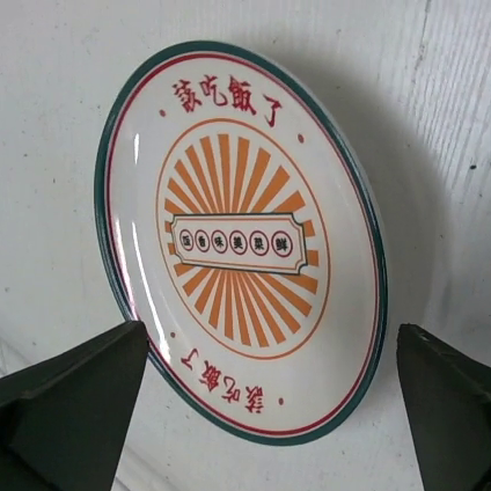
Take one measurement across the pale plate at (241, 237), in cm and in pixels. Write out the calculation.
True size ≈ 18.4 cm
Opposite edges: (183, 44), (300, 442)
Apparent size = √((300 − 183)² + (442 − 44)²) = 415 px
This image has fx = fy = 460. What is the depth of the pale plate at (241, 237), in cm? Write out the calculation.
Distance = focal length × true size ÷ apparent size = 460 × 18.4 ÷ 415 = 20.4 cm
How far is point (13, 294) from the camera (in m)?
0.431
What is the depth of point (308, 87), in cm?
17.7
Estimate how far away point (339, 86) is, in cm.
16.9
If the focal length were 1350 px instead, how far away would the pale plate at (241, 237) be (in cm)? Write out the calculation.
Distance = focal length × true size ÷ apparent size = 1350 × 18.4 ÷ 415 = 59.9 cm
